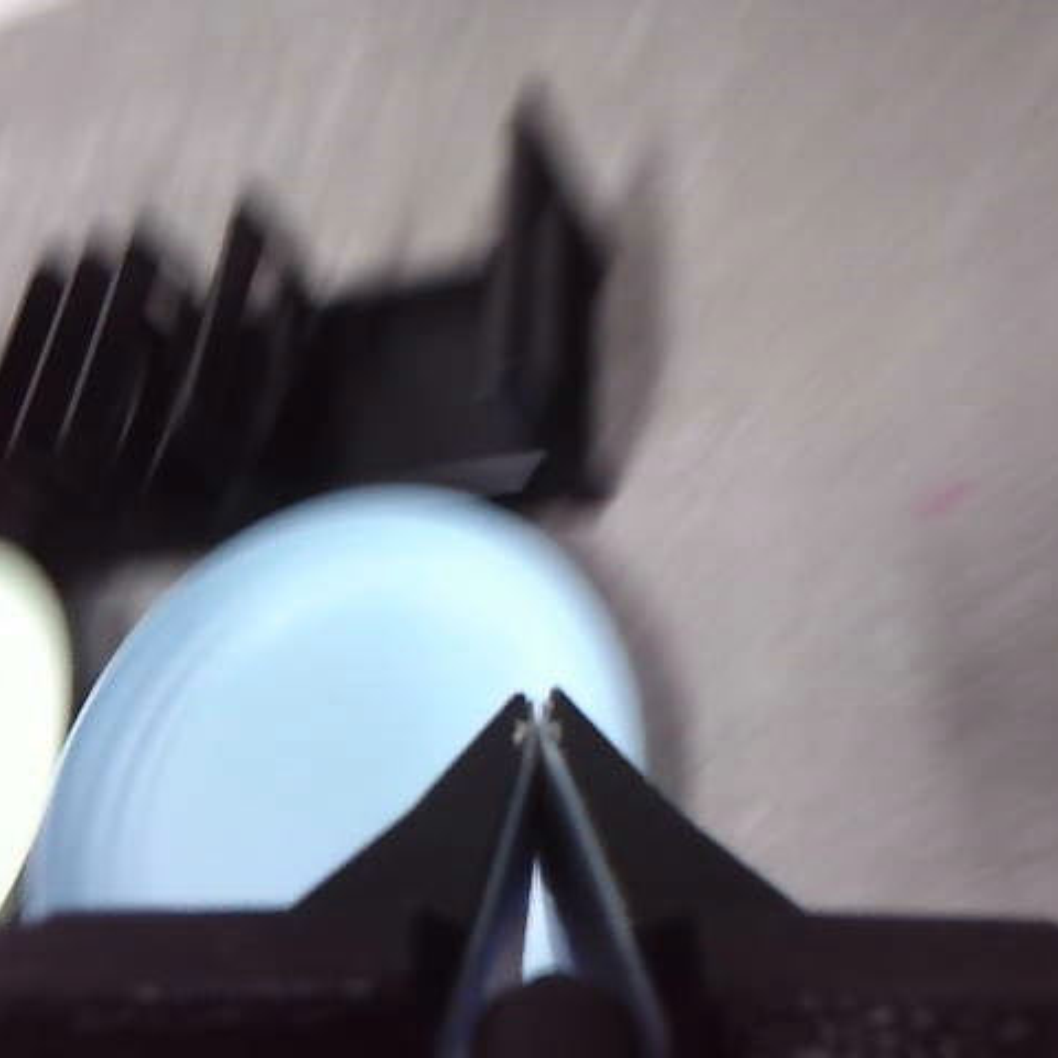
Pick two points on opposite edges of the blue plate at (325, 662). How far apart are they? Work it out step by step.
Physical size: about 19.2 cm
Edge pixels: (51, 800), (588, 588)
Size in the image = sqrt((588 - 51)^2 + (800 - 588)^2) = 577 px
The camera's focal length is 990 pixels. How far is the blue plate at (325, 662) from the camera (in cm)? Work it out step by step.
Distance from the camera = focal length * physical size / size in the image = 990 * 19.2 / 577 = 32.9 cm
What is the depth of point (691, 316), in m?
0.354
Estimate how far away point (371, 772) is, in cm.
31.7
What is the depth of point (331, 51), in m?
0.532
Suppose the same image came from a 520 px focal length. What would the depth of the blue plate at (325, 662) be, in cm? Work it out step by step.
Distance from the camera = focal length * physical size / size in the image = 520 * 19.2 / 577 = 17.3 cm
